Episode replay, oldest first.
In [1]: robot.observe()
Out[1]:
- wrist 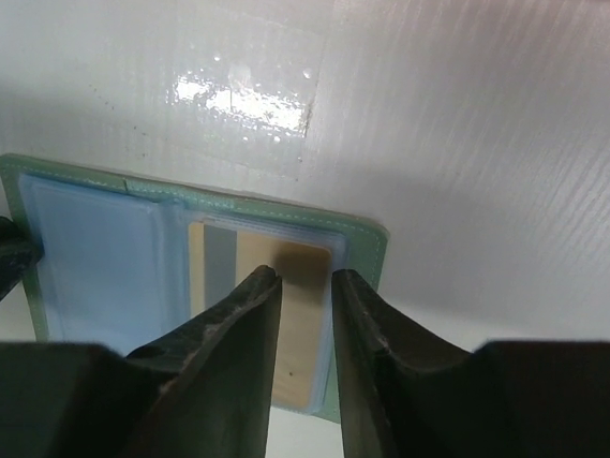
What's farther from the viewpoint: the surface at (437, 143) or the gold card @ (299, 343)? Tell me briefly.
That's the gold card @ (299, 343).
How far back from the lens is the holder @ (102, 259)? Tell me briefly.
It's about 0.180 metres away.
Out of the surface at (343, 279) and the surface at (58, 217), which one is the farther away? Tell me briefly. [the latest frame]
Looks like the surface at (58, 217).
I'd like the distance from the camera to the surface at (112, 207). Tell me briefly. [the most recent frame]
0.162 metres, roughly.
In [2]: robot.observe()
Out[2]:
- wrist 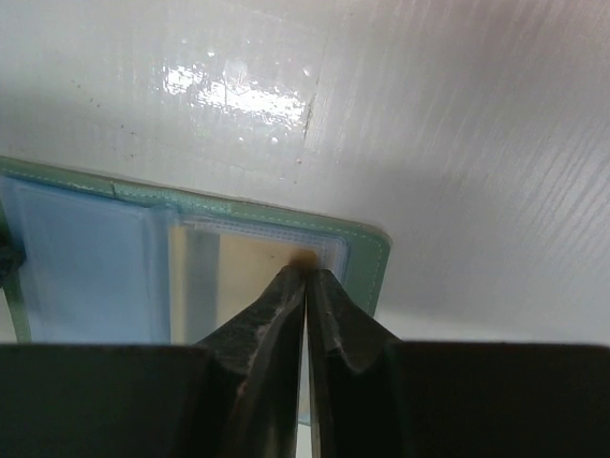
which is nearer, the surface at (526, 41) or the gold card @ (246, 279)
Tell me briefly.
Looks like the surface at (526, 41).
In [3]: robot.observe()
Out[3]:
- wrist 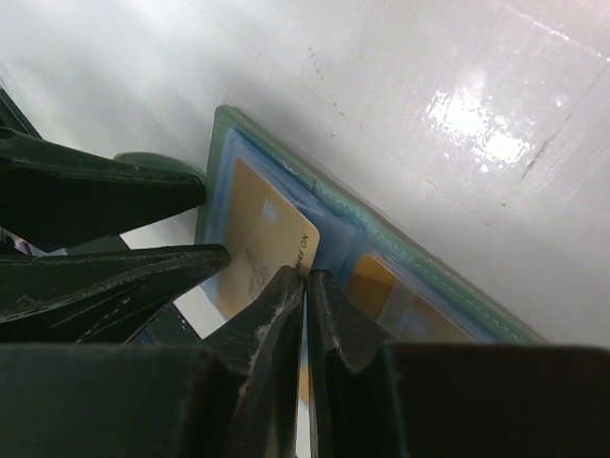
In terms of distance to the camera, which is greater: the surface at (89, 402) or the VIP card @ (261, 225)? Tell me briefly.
I'd go with the VIP card @ (261, 225).
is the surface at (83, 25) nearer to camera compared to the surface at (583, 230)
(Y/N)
N
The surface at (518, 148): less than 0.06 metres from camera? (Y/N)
N
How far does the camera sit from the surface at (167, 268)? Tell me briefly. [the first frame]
It's roughly 0.176 metres from the lens.
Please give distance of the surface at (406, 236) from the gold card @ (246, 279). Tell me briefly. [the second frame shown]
approx 0.062 metres
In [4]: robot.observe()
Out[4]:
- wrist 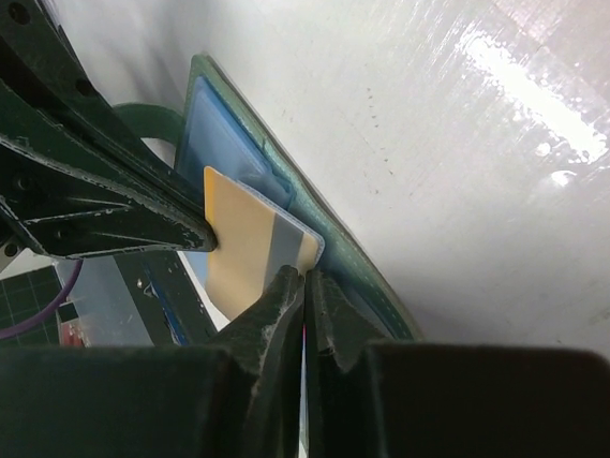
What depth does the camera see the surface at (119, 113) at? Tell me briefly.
The surface at (119, 113) sits about 0.215 metres away.
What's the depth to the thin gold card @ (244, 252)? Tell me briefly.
It's roughly 0.164 metres from the lens.
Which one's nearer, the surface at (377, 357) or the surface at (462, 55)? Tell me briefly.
The surface at (377, 357), I think.
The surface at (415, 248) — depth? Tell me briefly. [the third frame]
The camera is 0.132 metres from the surface at (415, 248).
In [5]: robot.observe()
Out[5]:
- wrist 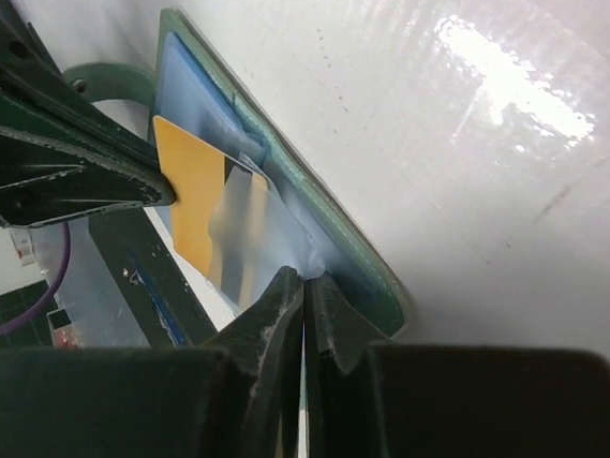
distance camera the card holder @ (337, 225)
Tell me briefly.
It's about 0.135 metres away.
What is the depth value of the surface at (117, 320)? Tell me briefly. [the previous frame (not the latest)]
It's about 0.457 metres away.
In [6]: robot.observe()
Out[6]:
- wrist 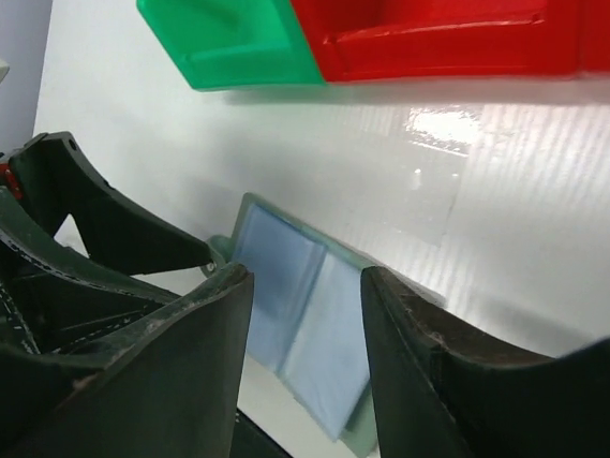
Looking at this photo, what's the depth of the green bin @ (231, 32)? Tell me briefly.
Roughly 0.301 metres.
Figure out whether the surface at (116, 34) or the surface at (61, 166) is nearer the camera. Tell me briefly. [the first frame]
That would be the surface at (116, 34).
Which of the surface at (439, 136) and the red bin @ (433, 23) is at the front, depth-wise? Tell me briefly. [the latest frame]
The red bin @ (433, 23) is closer.
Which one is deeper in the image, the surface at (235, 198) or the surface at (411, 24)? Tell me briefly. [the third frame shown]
The more distant is the surface at (235, 198).
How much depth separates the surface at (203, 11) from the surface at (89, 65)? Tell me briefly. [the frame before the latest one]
The gap is 0.056 metres.
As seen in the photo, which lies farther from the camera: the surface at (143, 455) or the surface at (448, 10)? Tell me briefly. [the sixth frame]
My answer is the surface at (448, 10).
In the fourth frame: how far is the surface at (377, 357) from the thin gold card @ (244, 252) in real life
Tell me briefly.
Around 0.136 metres.
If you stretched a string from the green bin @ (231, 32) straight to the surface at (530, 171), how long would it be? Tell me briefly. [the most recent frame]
They're about 0.225 metres apart.
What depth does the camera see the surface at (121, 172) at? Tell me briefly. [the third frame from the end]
Its depth is about 0.161 metres.
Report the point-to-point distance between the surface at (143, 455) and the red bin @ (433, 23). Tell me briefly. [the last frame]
It comes to 0.177 metres.
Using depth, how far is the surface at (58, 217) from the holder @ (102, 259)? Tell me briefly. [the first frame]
They're about 0.024 metres apart.
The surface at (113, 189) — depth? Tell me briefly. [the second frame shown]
Roughly 0.152 metres from the viewpoint.
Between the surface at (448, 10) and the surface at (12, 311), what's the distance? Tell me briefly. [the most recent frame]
Looks like 0.245 metres.
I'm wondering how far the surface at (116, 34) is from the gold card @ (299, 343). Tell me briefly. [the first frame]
About 0.135 metres apart.
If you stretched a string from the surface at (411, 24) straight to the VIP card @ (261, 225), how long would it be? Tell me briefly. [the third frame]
approx 0.093 metres
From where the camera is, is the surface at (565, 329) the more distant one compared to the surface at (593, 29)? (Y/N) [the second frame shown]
Y
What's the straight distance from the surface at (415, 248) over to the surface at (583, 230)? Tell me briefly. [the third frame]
Just about 0.046 metres.
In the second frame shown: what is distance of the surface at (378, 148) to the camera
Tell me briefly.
It's roughly 0.132 metres from the lens.
